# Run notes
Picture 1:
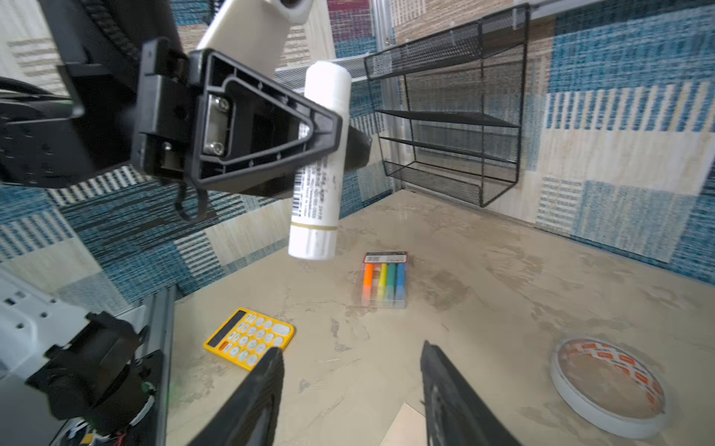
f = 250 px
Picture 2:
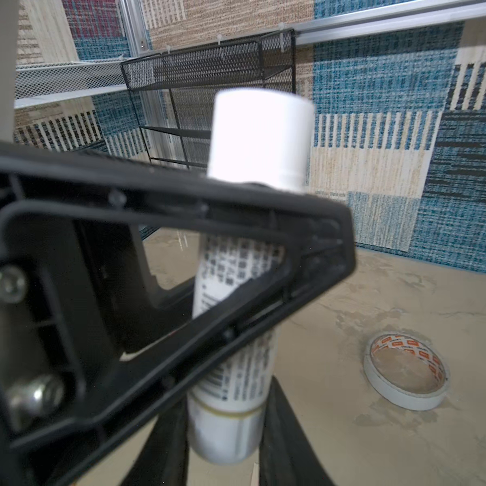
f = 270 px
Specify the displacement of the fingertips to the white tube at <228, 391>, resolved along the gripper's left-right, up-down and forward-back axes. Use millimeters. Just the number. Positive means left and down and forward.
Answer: -2, -22, -15
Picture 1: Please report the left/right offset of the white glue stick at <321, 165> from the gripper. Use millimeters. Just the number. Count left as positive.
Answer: 14
